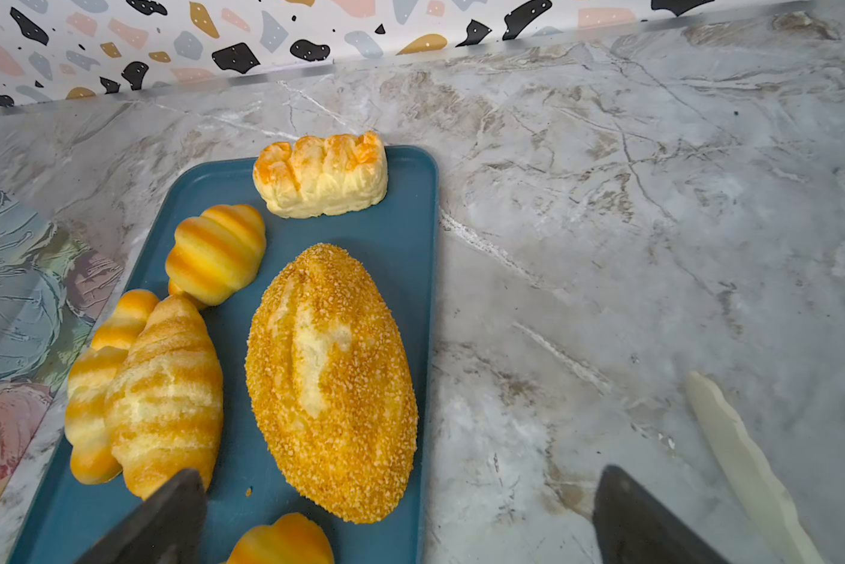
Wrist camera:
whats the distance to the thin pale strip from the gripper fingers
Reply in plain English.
About 0.200 m from the thin pale strip.

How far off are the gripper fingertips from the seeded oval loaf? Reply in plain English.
The gap is 0.135 m.

